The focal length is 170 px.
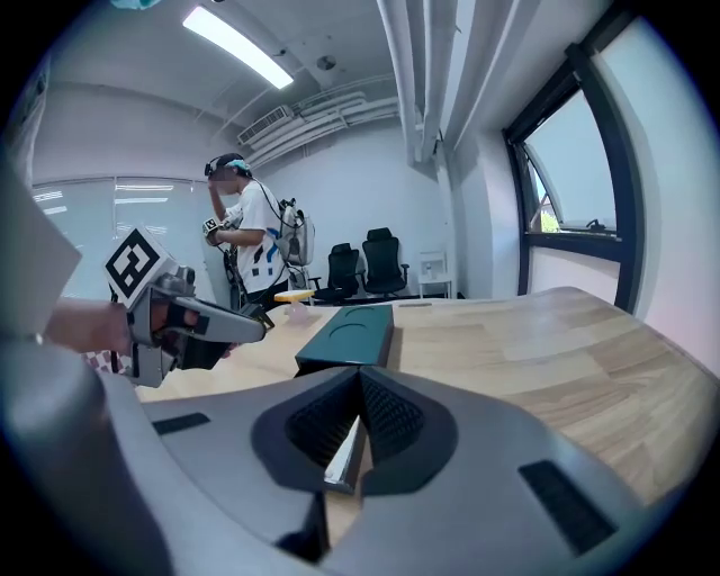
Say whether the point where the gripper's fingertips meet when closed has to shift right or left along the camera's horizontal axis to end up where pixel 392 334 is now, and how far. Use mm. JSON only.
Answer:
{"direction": "right", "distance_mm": 90}

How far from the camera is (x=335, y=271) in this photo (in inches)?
97.82

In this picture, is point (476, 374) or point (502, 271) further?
point (502, 271)

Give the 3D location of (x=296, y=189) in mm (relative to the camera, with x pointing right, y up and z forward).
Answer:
(-1076, 1623, 2572)

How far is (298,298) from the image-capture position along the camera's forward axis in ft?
1.898

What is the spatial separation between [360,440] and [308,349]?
0.186 meters

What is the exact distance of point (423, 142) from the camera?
146.2cm

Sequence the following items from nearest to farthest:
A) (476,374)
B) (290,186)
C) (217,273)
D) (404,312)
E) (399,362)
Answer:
(476,374), (399,362), (404,312), (217,273), (290,186)

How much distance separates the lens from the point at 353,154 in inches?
87.60

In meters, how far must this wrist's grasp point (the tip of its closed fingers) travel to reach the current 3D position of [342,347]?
0.201

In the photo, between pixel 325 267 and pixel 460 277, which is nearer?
pixel 460 277

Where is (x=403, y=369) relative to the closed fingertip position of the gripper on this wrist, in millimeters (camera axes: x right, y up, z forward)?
(91, -111, 198)

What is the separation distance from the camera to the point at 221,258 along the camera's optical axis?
83.48 inches

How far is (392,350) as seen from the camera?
1.211ft

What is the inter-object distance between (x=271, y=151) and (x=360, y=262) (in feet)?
7.761

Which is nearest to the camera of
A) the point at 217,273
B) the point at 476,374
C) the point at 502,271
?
the point at 476,374

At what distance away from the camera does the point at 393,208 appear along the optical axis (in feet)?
7.537

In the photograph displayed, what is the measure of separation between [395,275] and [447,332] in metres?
1.911

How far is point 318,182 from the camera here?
96.76 inches

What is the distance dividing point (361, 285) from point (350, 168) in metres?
1.811

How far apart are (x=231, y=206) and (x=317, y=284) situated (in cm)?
200.6

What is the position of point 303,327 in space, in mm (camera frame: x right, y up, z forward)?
(-196, -149, 562)

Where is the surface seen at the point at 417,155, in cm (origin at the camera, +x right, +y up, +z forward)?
(76.3, 169.9, 185.5)

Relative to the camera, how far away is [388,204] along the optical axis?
229.8 cm

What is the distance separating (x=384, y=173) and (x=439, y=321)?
245.7 centimetres

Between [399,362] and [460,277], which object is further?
[460,277]

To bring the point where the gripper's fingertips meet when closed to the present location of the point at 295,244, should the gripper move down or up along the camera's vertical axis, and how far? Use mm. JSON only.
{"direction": "up", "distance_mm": 329}
